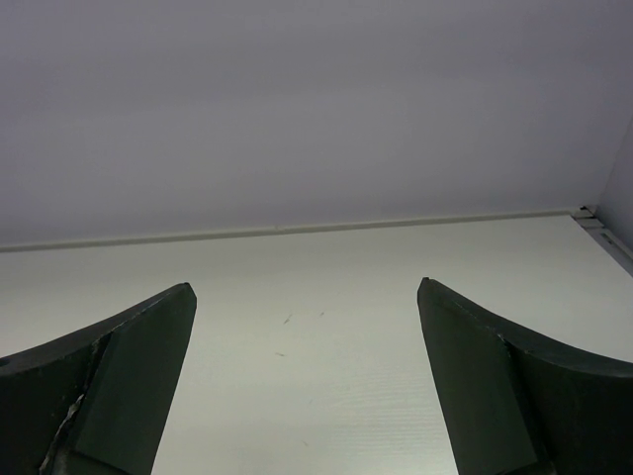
What's the distance to pixel 359,68 from the camera position? Give it in centimeters. -> 54.8
What distance separates pixel 183,47 from the camera? Give it in centimeters. -> 53.4
At what distance from the camera does pixel 565,210 appear? Give it in centimeters. -> 66.6
Identify whichever of pixel 258,369 and pixel 64,138 lies farther from the camera. -> pixel 64,138
Depth of pixel 233,298 from the viewer? Give it in centimeters. -> 52.5
